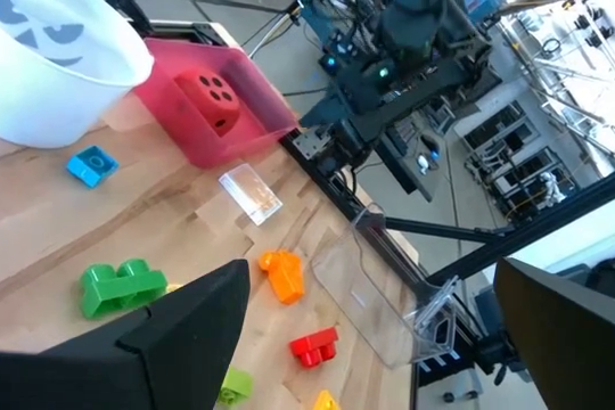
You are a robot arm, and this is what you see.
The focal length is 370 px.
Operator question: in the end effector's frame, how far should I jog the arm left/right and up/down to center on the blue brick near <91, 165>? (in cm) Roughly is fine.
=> left by 27 centimetres, down by 3 centimetres
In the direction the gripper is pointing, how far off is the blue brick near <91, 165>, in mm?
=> 271 millimetres
